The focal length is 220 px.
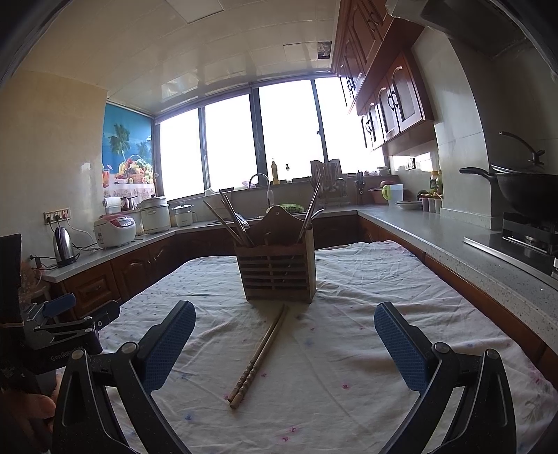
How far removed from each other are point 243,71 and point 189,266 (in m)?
1.901

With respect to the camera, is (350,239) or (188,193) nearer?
(350,239)

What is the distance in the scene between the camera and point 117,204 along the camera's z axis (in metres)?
1.427

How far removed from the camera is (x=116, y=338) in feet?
0.917

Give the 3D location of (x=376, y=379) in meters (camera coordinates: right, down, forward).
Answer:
(0.100, 0.150, 0.178)

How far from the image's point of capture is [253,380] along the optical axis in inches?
8.14

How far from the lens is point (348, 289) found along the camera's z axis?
391mm

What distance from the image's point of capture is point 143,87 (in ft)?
4.369

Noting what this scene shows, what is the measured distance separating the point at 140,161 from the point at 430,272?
2.527m

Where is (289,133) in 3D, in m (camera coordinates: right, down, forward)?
(0.062, -1.015, 1.905)

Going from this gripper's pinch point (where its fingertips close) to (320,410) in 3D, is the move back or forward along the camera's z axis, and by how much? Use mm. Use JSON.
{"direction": "forward", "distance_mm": 26}

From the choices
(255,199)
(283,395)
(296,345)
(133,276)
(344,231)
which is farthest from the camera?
(255,199)

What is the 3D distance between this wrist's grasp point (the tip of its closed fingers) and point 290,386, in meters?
0.138

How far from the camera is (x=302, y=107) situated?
1.832 meters

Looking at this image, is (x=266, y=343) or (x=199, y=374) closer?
(x=199, y=374)

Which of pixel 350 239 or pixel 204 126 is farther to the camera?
pixel 204 126

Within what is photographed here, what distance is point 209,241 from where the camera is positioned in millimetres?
1507

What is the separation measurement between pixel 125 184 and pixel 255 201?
1333 mm

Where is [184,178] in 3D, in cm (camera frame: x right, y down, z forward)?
(-109.3, -66.3, 213.3)

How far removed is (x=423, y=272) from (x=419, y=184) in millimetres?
1228

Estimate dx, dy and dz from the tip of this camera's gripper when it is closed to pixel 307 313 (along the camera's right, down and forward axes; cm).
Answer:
(3.9, 8.7, 21.4)

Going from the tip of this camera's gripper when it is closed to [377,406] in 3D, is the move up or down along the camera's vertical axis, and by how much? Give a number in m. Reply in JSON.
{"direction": "down", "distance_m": 0.123}

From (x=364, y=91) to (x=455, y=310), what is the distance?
4.929 ft

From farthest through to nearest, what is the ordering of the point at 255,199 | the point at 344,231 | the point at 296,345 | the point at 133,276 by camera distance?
the point at 255,199 → the point at 344,231 → the point at 133,276 → the point at 296,345

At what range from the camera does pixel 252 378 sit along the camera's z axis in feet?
0.677

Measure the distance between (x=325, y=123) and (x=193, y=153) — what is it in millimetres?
1410

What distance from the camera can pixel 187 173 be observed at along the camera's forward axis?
2.115 meters
